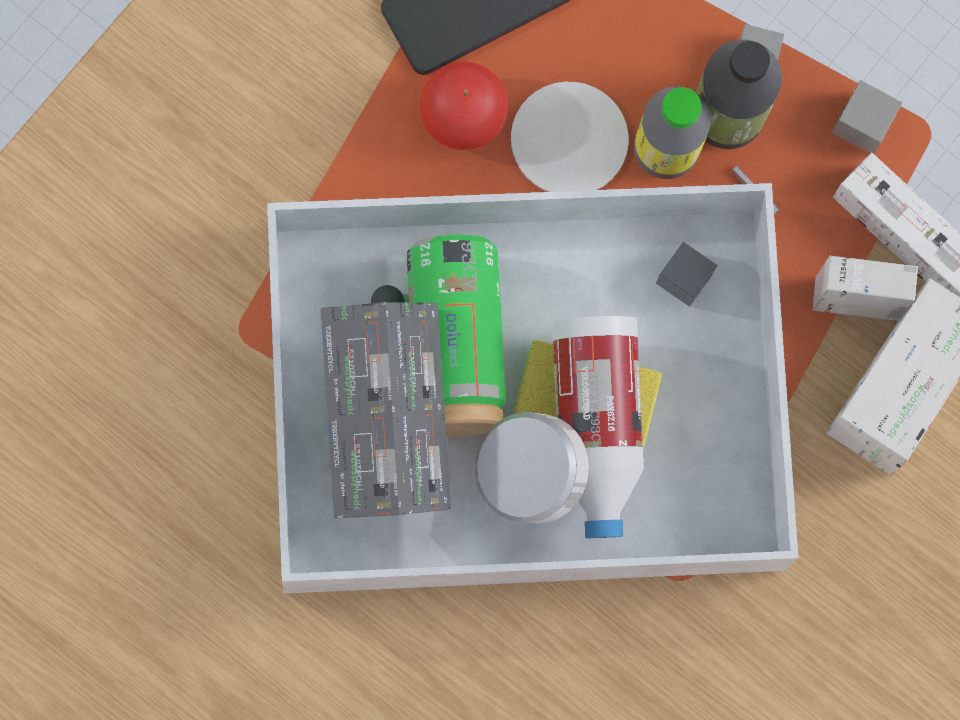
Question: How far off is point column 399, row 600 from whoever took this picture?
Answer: Approximately 2.50m.

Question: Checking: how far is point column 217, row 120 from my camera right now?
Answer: The depth is 2.57m.

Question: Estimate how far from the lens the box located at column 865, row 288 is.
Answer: The box located at column 865, row 288 sits about 2.48m away.

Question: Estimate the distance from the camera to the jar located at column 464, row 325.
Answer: Maybe 2.46m.

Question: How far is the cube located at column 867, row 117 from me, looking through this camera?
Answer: I'd say 2.55m.

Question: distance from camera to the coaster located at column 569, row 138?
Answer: 2.57m.

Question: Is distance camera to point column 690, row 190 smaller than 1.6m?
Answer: No.

